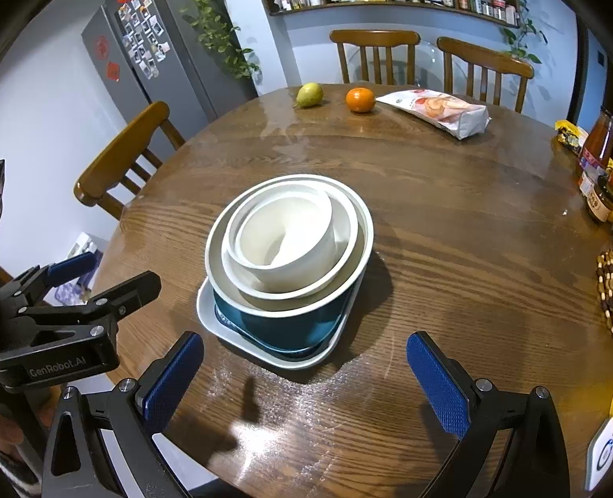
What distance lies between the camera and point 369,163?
0.34m

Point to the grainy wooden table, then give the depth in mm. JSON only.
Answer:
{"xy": [467, 249], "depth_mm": 229}

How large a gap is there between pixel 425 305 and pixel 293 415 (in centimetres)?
15.6

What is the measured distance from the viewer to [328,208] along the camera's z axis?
18.0cm

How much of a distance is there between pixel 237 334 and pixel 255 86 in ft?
5.26

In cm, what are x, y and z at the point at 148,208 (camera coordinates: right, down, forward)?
(-31.6, -8.5, 41.3)

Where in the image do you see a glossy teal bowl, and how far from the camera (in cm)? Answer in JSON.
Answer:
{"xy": [288, 328], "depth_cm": 18.0}

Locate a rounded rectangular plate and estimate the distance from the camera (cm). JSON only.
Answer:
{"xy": [207, 308], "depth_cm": 23.3}

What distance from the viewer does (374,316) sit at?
8.35 inches

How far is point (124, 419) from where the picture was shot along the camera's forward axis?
4.5 centimetres

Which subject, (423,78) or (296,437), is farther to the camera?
(423,78)

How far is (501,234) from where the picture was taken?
227 millimetres

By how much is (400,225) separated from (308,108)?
1.331 feet

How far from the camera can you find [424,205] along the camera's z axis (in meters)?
0.27

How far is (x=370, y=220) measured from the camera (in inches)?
7.33

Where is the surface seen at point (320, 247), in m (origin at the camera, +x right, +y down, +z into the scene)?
(0.009, -0.001, 0.165)

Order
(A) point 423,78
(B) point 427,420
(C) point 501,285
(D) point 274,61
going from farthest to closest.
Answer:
(D) point 274,61
(A) point 423,78
(C) point 501,285
(B) point 427,420

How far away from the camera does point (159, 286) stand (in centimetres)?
13.7

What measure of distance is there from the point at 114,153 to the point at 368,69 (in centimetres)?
118.2

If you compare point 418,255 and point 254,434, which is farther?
point 418,255
